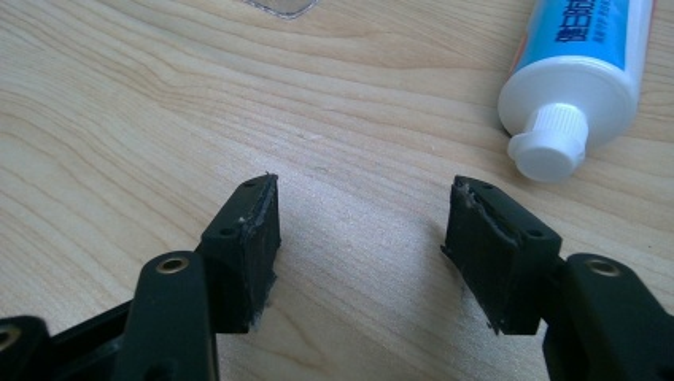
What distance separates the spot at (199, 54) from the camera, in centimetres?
15.1 cm
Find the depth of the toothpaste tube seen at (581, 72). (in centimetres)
9.7 cm
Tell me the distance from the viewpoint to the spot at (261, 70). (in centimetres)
14.6 cm
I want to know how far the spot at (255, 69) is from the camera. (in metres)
0.147 m
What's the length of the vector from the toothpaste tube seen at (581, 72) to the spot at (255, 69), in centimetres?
11.7 cm
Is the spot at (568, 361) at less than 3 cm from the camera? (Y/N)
N
